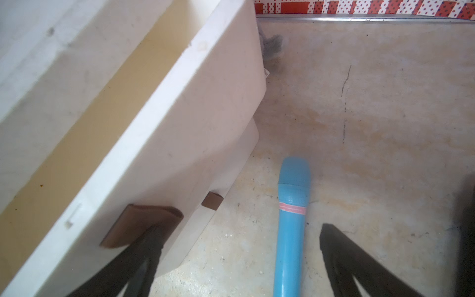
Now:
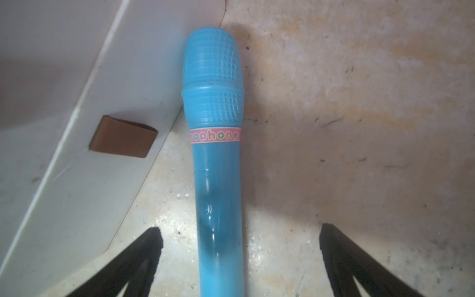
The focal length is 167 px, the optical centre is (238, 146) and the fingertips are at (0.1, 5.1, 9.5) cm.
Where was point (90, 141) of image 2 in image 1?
[202, 201]
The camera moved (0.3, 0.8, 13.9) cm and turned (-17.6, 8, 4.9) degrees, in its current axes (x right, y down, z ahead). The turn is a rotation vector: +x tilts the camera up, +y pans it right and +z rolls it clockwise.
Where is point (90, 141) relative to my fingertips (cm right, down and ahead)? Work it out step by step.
In image 1: (202, 201)
Lens distortion: small
With the camera's turn undone = (202, 201) rotated by (17.6, -8, -4.9) degrees = (182, 153)
Shift in x = 182 - 90 = 92 px
Pixels from centre = 182 - 238 = -56 px
Depth = (focal length * move right - pixels from centre * move ahead) / shift = (167 * 0.3 - (-56) * 13.9) / 92 = (50.1 - (-778.4)) / 92 = 828.5 / 92 = 9.0 cm
Right of the camera = (x - centre x) * depth / focal length = (90 - 238) * 9.0 / 167 = -8.0 cm
Down from the camera = (y - centre y) * depth / focal length = (141 - 146) * 9.0 / 167 = -0.3 cm
Offset = (right, down, depth) - fingertips = (-8.0, -0.3, 9.0) - (0.1, 5.1, 9.5) = (-8.1, -5.4, -0.5) cm
Is that point where the fingertips would close? no
